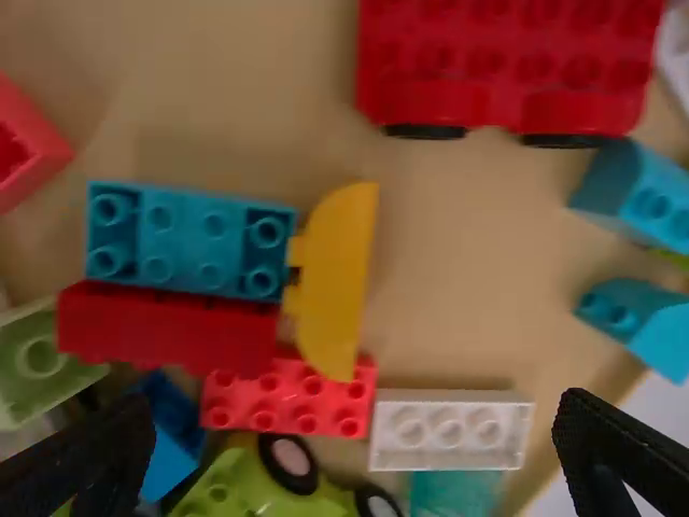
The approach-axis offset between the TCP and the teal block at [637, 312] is six centimetres.
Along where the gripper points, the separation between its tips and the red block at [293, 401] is five centimetres.
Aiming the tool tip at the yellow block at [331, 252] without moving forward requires one centimetre left and two centimetres up.
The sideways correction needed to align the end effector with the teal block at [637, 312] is ten centimetres right.
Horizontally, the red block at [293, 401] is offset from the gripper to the left.
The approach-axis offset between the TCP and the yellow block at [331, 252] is five centimetres.
